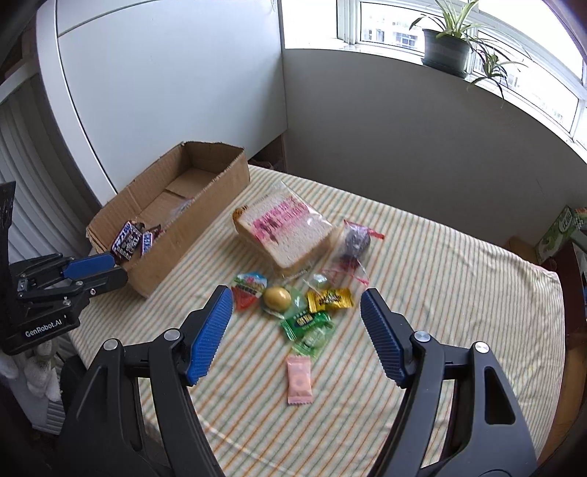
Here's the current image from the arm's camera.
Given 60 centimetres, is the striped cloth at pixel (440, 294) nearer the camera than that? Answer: yes
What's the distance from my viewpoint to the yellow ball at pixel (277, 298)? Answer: 22.5 centimetres
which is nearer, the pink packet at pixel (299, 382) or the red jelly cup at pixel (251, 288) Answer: the pink packet
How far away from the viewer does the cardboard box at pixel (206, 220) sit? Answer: 30.0 centimetres
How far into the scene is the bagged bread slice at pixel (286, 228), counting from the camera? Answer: 25.8 centimetres
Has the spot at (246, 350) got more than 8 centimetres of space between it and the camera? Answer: yes
